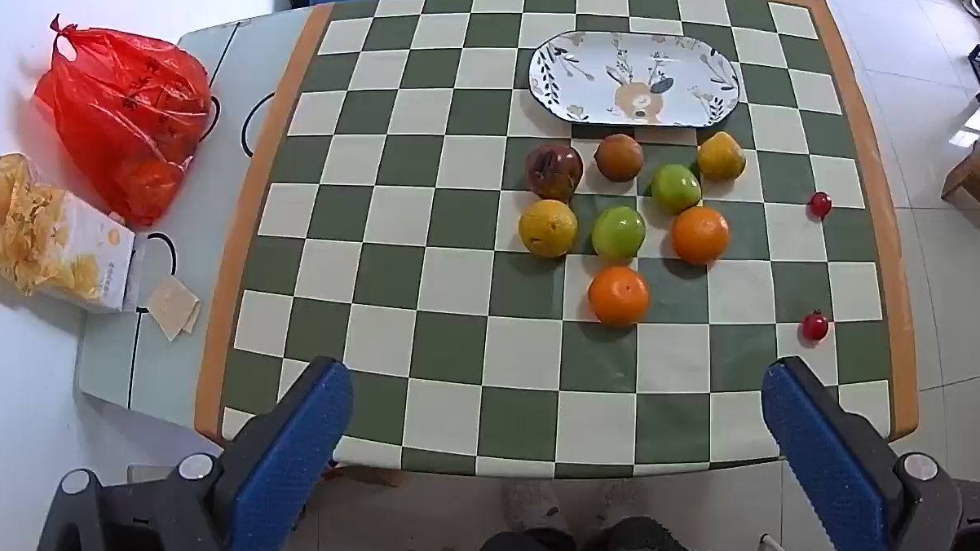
Query: Making a two-panel strip of the bright orange at <700, 234> and the dark red apple at <552, 169> arranged as they are in the photo, which panel goes on the left, the dark red apple at <552, 169> or the bright orange at <700, 234>?
a) the bright orange
b) the dark red apple
Result: b)
Query: If the long oval plate at <633, 78> and the dark red apple at <552, 169> were moved into a crowded drawer, which would need the smaller clear patch, the long oval plate at <633, 78> or the dark red apple at <552, 169>?
a) the dark red apple
b) the long oval plate
Result: a)
Query: Which way would a fan aimed from the bright orange at <700, 234> at the dark red apple at <552, 169> push the air, right or left as seen by the camera?
a) left
b) right
Result: a)
Query: When the yellow pear at <720, 155> is dragged toward the photo's centre, which side of it trails, right or left?
a) right
b) left
Result: a)
